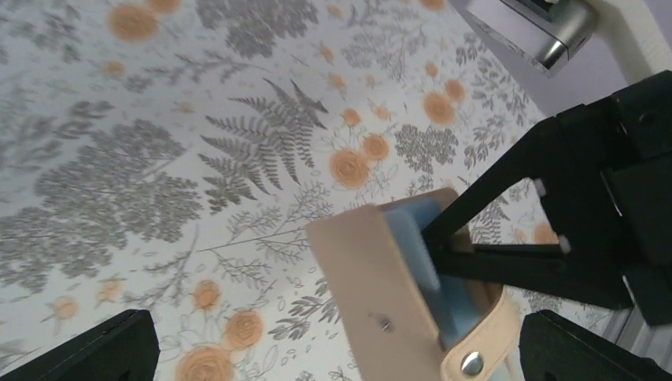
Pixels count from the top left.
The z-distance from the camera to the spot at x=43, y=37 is thirty-two centimetres.
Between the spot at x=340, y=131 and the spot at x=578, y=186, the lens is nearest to the spot at x=578, y=186.
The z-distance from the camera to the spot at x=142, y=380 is nine centimetres.
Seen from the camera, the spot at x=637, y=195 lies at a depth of eleven centimetres.
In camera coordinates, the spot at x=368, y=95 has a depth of forty-two centimetres.
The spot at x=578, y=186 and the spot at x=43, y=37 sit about thirty-nine centimetres from each other.
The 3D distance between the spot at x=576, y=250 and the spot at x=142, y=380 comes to fourteen centimetres.
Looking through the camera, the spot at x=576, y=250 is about thirteen centimetres away.
